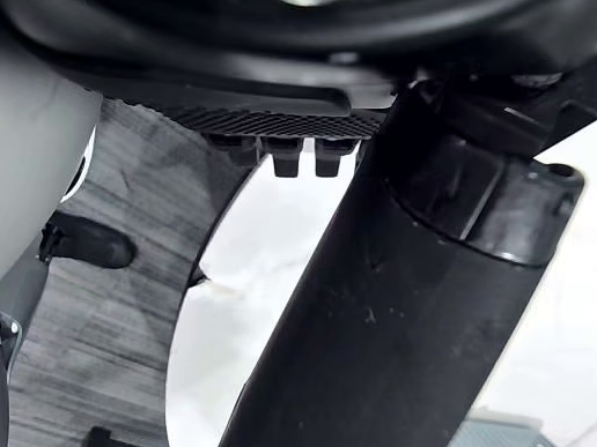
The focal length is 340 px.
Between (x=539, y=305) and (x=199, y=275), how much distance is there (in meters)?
0.401

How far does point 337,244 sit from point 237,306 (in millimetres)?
262

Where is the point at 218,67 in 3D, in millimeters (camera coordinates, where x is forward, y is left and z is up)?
(51, 12, 23)

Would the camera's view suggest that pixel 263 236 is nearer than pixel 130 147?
Yes

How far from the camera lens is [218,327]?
30.9 cm

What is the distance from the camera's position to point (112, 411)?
0.786 m

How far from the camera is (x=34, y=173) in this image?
11.0cm

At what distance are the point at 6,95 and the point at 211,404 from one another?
1.080ft

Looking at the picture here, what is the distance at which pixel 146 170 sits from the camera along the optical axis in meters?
0.620

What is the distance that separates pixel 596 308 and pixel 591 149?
0.243 metres

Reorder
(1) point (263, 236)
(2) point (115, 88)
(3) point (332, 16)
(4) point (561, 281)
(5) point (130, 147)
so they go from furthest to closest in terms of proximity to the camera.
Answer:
(5) point (130, 147), (4) point (561, 281), (1) point (263, 236), (2) point (115, 88), (3) point (332, 16)

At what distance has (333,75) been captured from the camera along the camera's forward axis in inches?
2.02

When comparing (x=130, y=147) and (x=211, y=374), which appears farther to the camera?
(x=130, y=147)

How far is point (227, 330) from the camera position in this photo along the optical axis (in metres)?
0.313

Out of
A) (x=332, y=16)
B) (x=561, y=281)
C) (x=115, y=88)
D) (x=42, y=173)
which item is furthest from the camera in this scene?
(x=561, y=281)

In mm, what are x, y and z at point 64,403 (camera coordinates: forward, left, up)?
(751, 487, -377)

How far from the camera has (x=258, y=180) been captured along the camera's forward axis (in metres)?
0.264

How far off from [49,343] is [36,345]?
0.022 meters

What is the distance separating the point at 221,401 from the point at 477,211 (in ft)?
1.177

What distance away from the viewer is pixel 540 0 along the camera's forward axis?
0.115ft

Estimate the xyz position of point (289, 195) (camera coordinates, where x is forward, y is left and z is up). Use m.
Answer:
(0.276, 0.006, 0.022)

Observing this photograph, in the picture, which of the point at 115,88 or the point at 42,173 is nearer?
the point at 115,88

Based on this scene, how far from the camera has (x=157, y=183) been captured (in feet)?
2.070
